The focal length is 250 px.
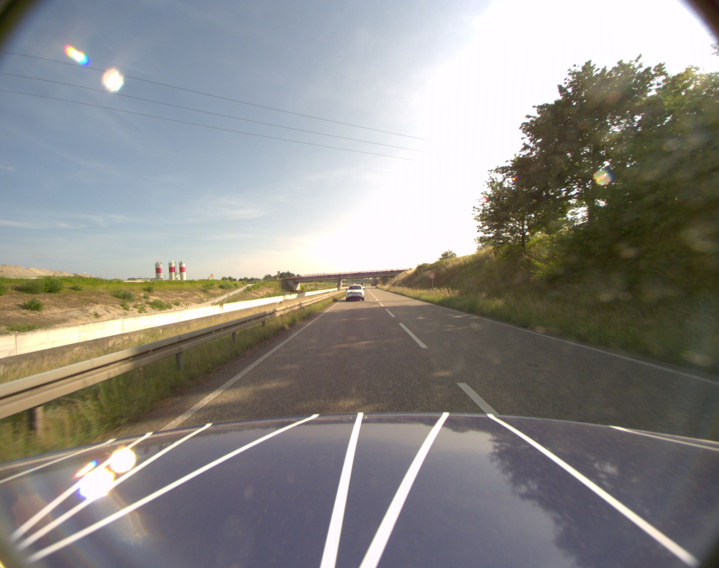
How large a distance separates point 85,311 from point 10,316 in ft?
25.6

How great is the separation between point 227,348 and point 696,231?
1388cm

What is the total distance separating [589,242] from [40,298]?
59.1 meters

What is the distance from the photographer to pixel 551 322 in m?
8.00

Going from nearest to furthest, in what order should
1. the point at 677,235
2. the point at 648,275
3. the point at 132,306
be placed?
the point at 677,235 → the point at 648,275 → the point at 132,306

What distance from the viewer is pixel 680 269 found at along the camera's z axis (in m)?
8.16

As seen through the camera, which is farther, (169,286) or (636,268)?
(169,286)

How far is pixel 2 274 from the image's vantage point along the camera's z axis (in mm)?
40526

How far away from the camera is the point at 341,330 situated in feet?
30.8

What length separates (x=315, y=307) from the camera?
1505cm

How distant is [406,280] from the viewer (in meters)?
64.0

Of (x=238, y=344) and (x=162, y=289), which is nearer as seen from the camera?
(x=238, y=344)

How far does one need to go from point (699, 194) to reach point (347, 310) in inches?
568

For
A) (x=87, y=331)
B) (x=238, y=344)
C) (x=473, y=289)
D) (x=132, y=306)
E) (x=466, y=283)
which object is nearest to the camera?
(x=238, y=344)

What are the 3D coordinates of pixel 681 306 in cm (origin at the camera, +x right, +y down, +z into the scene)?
(912, 57, 718)

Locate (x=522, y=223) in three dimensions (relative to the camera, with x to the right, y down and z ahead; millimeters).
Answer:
(12986, -5052, 20266)

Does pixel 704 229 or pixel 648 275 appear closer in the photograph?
pixel 704 229

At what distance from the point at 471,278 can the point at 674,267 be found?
15407 mm

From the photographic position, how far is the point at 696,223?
24.8 feet

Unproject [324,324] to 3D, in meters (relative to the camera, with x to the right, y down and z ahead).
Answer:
(-1.60, 1.63, 11.09)

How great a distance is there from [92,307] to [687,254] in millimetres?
62228

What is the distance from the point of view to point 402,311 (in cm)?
1465

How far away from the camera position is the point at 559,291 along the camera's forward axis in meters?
12.5
